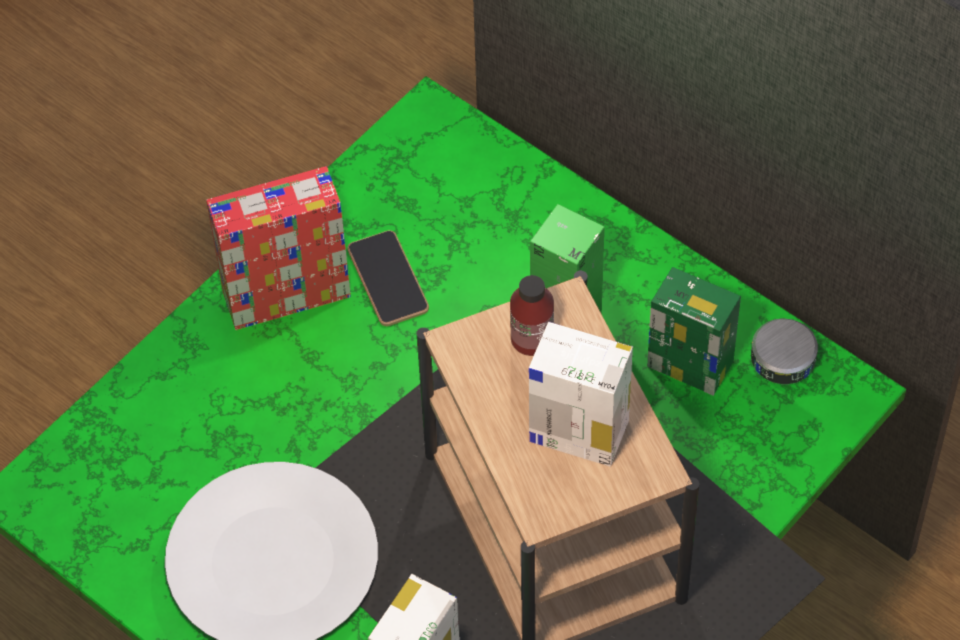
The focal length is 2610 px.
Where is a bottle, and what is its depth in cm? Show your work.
Position in the image: (530, 314)
Opposite edges: (510, 315), (553, 315)
Span in the image = 553 - 510 = 43 px
True span ≈ 5.0 cm
Distance = focal length · true span / span in the image = 2610 · 5.0 / 43 = 303.5 cm
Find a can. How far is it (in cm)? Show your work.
Position in the image: (784, 351)
Opposite edges: (752, 347), (816, 355)
Span in the image = √((816 - 752)² + (355 - 347)²) = 64 px
True span ≈ 8.2 cm
Distance = focal length · true span / span in the image = 2610 · 8.2 / 64 = 334.4 cm
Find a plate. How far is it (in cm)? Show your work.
Position in the image: (271, 554)
Opposite edges: (166, 551), (376, 551)
Span in the image = 376 - 166 = 210 px
True span ≈ 26.2 cm
Distance = focal length · true span / span in the image = 2610 · 26.2 / 210 = 325.6 cm
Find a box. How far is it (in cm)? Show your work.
Position in the image: (280, 247)
Opposite edges: (218, 265), (342, 230)
Span in the image = √((342 - 218)² + (265 - 230)²) = 129 px
True span ≈ 16.5 cm
Distance = focal length · true span / span in the image = 2610 · 16.5 / 129 = 333.8 cm
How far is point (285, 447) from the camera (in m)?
3.36
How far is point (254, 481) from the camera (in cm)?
331.7
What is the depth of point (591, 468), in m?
3.01
